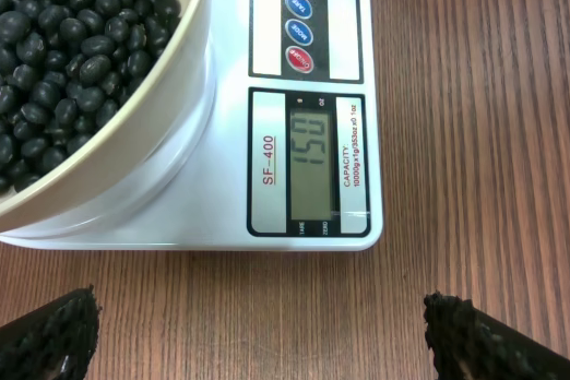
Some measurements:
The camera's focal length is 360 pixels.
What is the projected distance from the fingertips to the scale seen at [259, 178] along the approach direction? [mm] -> ~71 millimeters
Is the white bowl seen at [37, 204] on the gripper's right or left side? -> Left
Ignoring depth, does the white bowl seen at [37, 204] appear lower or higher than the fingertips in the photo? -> Higher
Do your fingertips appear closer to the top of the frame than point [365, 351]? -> Yes
